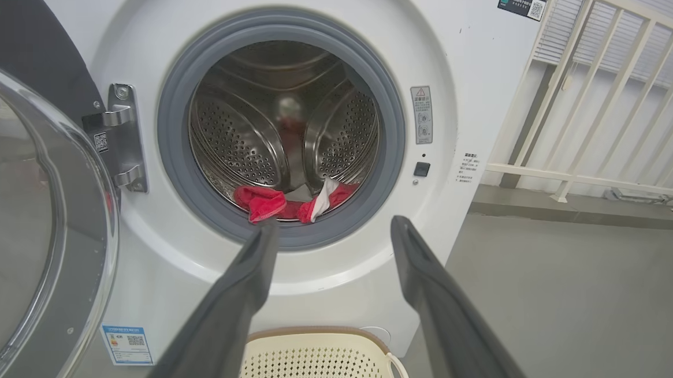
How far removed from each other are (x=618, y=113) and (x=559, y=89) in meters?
0.39

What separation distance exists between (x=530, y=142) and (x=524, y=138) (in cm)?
7.4

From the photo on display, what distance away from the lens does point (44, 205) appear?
23.3 cm

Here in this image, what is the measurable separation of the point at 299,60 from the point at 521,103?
1.40 meters

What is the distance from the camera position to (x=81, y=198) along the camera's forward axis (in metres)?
0.23

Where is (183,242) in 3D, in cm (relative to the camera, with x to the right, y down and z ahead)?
(-24.0, 8.5, 43.5)

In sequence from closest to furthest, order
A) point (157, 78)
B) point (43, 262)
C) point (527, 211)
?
point (43, 262)
point (157, 78)
point (527, 211)

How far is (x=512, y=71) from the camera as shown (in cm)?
38.1

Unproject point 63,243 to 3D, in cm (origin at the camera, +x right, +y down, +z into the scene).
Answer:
(-25.1, 5.0, 24.5)

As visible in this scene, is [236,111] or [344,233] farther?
[236,111]

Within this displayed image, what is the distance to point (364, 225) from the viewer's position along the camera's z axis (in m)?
0.48

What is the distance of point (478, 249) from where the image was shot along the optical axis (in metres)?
1.19

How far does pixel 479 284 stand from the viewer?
3.168 feet

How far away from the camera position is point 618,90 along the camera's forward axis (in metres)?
1.36

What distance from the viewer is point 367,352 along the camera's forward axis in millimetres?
534

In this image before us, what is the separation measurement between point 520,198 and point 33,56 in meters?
1.93

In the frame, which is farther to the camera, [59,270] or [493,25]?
[493,25]

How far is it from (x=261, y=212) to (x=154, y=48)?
0.909ft

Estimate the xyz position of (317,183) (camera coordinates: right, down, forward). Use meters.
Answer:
(-0.053, -0.014, 0.806)

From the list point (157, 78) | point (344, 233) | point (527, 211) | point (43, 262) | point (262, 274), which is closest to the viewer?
point (262, 274)

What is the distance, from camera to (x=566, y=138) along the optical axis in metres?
1.53

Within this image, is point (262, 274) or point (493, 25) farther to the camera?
point (493, 25)

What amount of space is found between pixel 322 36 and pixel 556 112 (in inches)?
66.09
